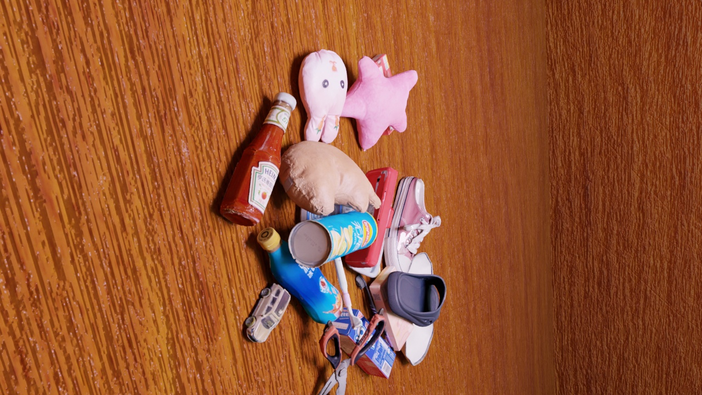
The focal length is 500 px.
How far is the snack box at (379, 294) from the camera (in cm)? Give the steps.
Edges: (380, 271), (403, 345)
Real span across the view ≈ 16.3 cm
Span in the image = sqrt((403 - 380)^2 + (345 - 271)^2) = 77 px
Depth = focal length * real span / span in the image = 500 * 16.3 / 77 = 105.8 cm
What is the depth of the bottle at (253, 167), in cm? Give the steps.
Edges: (287, 93), (236, 224)
Real span across the view ≈ 20.1 cm
Span in the image = sqrt((287 - 236)^2 + (224 - 93)^2) = 141 px
Depth = focal length * real span / span in the image = 500 * 20.1 / 141 = 71.3 cm
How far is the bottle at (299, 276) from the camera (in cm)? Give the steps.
Edges: (259, 232), (338, 317)
Real span across the view ≈ 18.4 cm
Span in the image = sqrt((338 - 259)^2 + (317 - 232)^2) = 116 px
Depth = focal length * real span / span in the image = 500 * 18.4 / 116 = 79.3 cm
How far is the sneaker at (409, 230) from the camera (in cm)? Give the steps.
Edges: (421, 179), (399, 271)
Real span across the view ≈ 21.1 cm
Span in the image = sqrt((421 - 399)^2 + (271 - 179)^2) = 95 px
Depth = focal length * real span / span in the image = 500 * 21.1 / 95 = 111.1 cm
